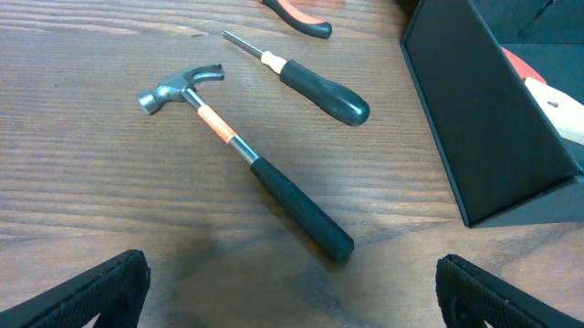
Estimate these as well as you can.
- If the picture were mirrored vertically, on which side of the hammer at [175, 90] would the red-and-black handle at [313, 26] show up, left or right?
- Right.
- If the image's left-right axis were kept as is, which side of the black-handled screwdriver at [335, 98] would the hammer at [175, 90] be on: right or left?
- Left.
- After rotating the image 180 degrees, would the black-handled screwdriver at [335, 98] be shown lower than the red-and-black handle at [313, 26]?
- No.
